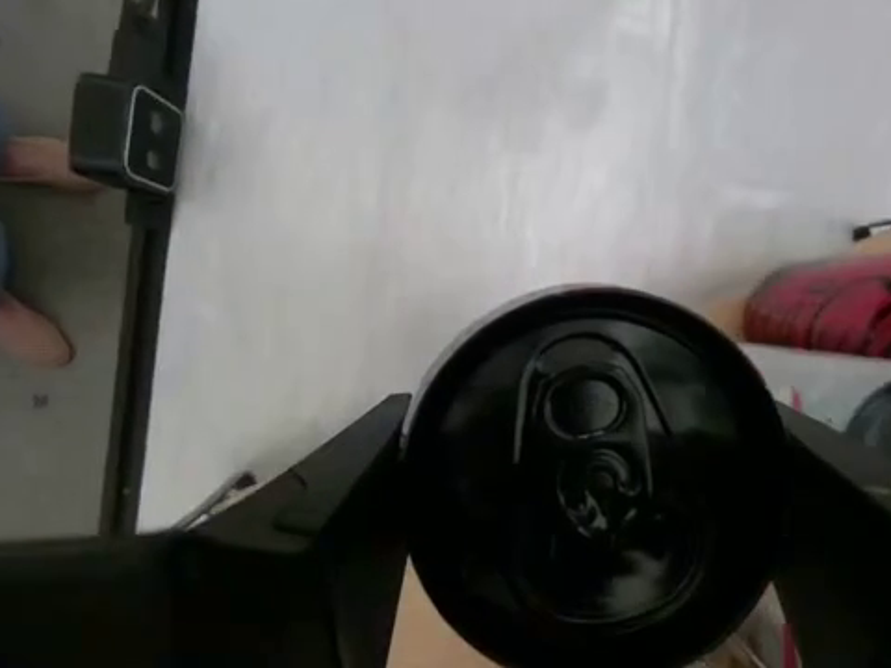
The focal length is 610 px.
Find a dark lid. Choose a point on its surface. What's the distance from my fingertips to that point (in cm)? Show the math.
Where the fingertips would meet: pixel (581, 438), depth ~ 10.9 cm
Dark lid: pixel (594, 457), depth ~ 8.9 cm
Ahead = object depth - fingertip depth = 8.9 - 10.9 = -2.0 cm
Right of the fingertips ~ 0.0 cm
Down from the fingertips ~ -0.1 cm
Distance = sqrt(ahead**2 + right**2 + down**2) = sqrt((-2.0)**2 + 0.0**2 + (-0.1)**2) = 2.0 cm
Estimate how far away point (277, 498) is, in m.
0.069
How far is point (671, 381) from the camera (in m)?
0.091
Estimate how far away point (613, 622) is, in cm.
9.0
